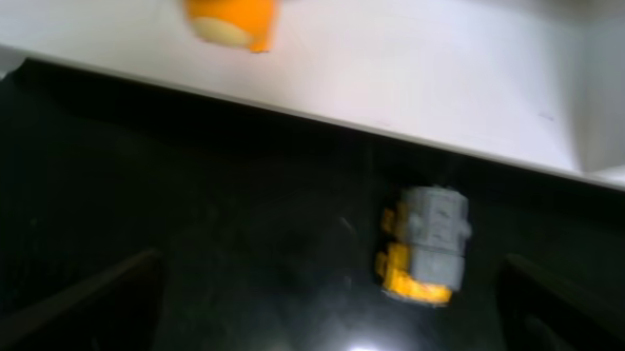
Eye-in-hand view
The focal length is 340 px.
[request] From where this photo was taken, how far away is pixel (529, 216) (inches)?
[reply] 14.4 inches.
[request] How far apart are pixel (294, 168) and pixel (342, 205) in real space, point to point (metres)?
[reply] 0.062 metres.
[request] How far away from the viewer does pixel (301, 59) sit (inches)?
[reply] 10.8 inches.
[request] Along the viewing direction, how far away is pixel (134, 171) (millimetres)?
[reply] 340 millimetres.
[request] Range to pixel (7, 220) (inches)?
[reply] 12.5 inches.
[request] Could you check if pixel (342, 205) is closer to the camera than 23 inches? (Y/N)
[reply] Y.
